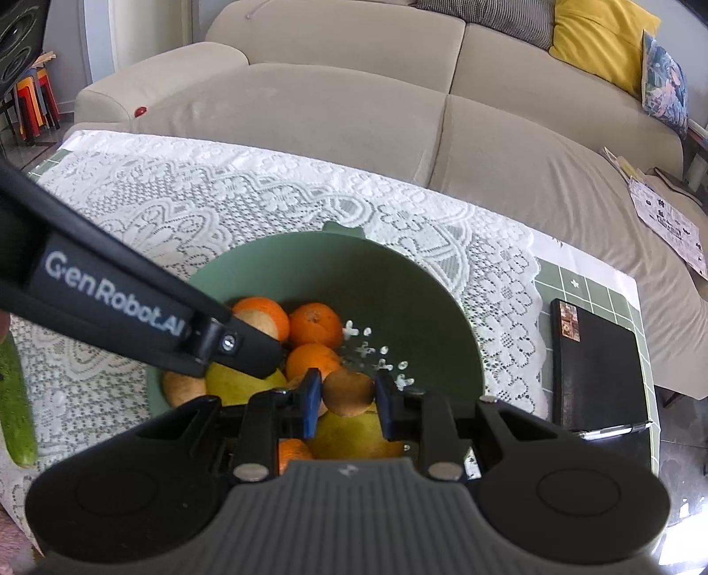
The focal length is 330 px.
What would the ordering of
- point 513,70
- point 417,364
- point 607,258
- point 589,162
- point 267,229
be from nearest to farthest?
point 417,364, point 267,229, point 607,258, point 589,162, point 513,70

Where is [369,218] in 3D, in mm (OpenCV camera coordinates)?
(25, -96, 395)

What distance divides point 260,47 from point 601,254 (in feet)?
4.14

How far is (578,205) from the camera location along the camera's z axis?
0.51m

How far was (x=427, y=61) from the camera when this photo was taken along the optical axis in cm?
86.8

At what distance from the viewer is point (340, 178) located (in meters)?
0.45

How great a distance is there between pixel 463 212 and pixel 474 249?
0.251 feet

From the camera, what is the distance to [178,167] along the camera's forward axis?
0.44 m

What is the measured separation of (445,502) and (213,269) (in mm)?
209

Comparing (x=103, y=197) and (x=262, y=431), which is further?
(x=103, y=197)

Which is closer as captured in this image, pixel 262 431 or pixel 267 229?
pixel 262 431

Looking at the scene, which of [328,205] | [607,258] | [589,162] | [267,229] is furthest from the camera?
[589,162]

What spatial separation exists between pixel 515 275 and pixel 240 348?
0.35 meters

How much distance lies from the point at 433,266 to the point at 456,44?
3.142 feet

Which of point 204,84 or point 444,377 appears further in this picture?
point 204,84

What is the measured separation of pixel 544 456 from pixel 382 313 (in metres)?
0.21

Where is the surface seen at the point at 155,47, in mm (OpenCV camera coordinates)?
(-1593, -2066, 1777)

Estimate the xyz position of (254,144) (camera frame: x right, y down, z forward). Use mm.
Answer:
(-164, -267, 517)

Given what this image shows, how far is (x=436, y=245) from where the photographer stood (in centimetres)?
37.9

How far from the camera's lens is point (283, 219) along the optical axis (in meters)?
0.38

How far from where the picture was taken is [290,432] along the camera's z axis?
3.74 inches

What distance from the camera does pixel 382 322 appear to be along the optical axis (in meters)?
0.27

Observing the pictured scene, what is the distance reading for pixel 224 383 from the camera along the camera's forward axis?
7.16 inches
